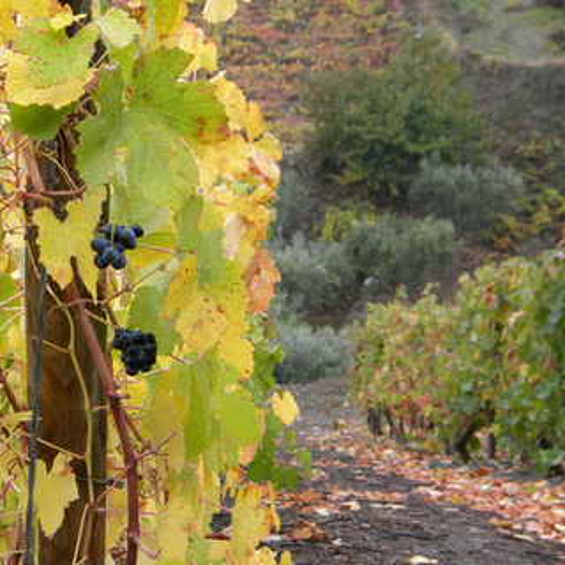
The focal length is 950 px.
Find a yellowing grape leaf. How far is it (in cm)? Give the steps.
Position in the image: (150, 128)
Edges: (96, 186), (191, 57)
Size in pixels = sqrt((191 - 96)**2 + (186 - 57)**2) = 160 px
True size ~ 14.2 cm
Distance = focal length * true size / size in pixels = 950 * 14.2 / 160 = 84.3 cm
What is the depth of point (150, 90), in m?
0.844
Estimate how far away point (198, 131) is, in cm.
85.4
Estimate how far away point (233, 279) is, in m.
0.956
